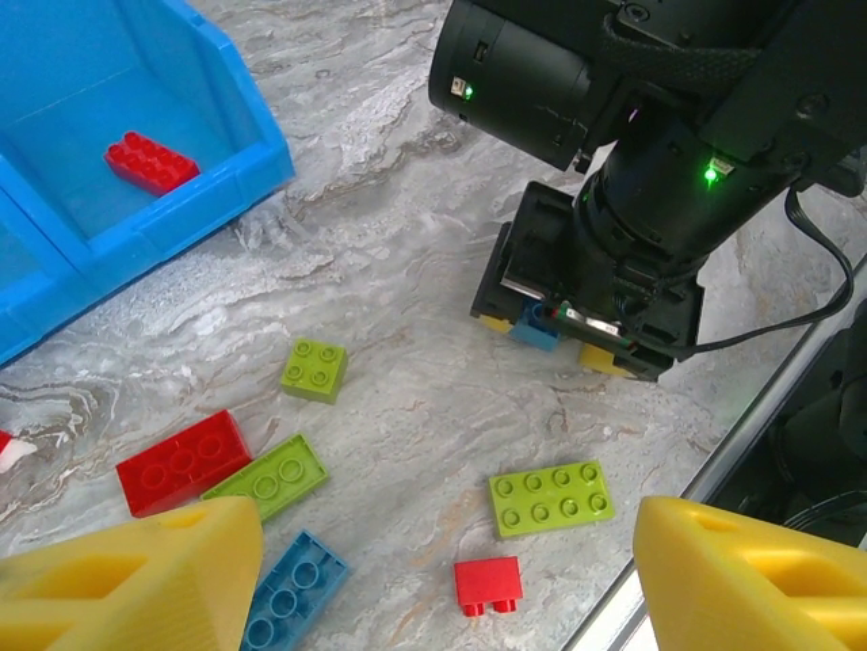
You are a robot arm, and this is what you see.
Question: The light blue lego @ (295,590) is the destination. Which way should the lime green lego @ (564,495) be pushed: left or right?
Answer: left

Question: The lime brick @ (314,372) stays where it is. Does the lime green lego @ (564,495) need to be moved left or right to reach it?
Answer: left

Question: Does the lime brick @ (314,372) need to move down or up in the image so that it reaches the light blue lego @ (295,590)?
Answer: down

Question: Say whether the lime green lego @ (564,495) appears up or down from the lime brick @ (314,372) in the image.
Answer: down

